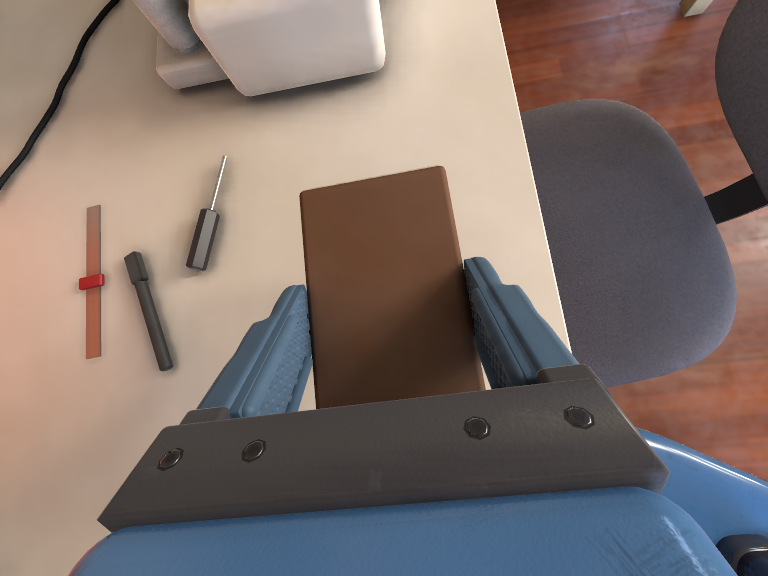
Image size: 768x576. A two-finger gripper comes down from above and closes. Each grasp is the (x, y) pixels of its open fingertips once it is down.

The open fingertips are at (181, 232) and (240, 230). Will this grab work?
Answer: Yes

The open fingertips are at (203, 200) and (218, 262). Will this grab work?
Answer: No

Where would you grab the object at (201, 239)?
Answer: [[180, 231], [242, 227]]

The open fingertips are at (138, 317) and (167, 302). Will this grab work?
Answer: Yes

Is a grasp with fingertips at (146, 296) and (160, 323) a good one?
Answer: No

